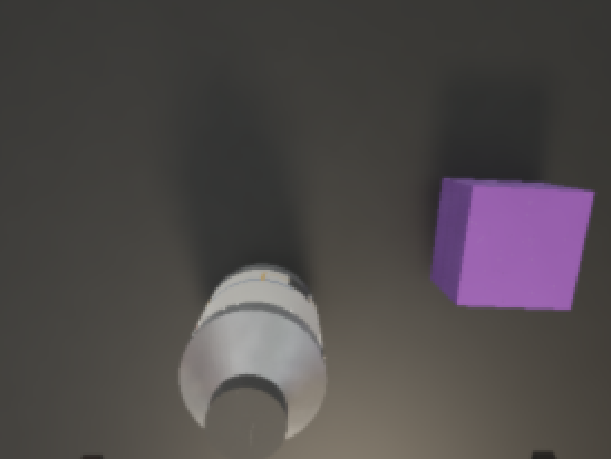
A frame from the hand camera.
depth of the block near (x=509, y=243): 27.4 centimetres
the bottle near (x=255, y=364) z distance from camera: 21.6 centimetres
the block near (x=509, y=243) ↔ the bottle near (x=255, y=364) distance: 13.5 centimetres
point (x=121, y=297) distance from lens: 33.0 centimetres
estimated 3D distance, point (x=121, y=297) to point (x=594, y=130): 27.3 centimetres
